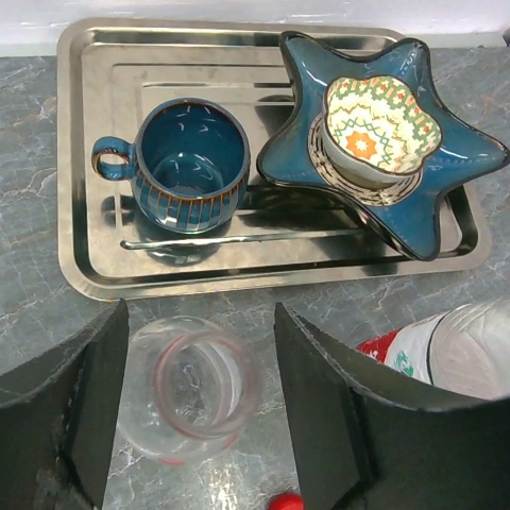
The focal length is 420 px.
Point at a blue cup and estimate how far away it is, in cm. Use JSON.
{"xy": [188, 166], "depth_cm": 32.1}
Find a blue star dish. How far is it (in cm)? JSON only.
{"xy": [456, 162], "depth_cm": 33.4}
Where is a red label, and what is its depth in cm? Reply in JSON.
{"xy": [380, 345], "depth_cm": 22.5}
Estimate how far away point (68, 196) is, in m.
0.304
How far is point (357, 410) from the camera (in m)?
0.070
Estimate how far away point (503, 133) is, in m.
0.407
